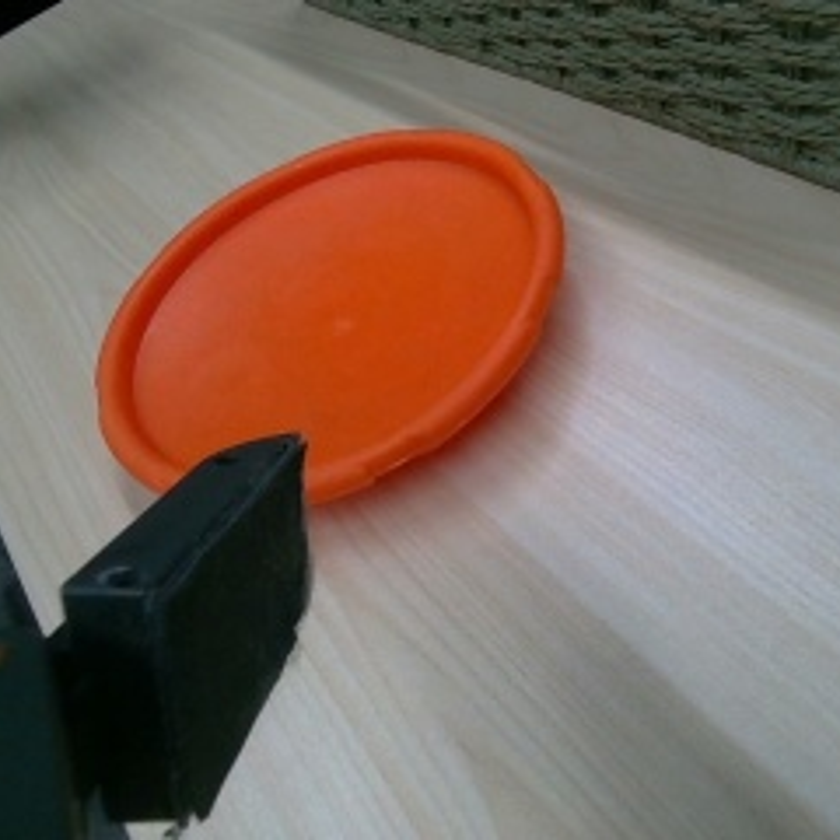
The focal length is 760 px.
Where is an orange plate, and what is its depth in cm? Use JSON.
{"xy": [330, 316], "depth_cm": 24.5}
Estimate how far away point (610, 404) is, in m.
0.202
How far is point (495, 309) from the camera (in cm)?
21.8
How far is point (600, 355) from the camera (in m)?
0.213
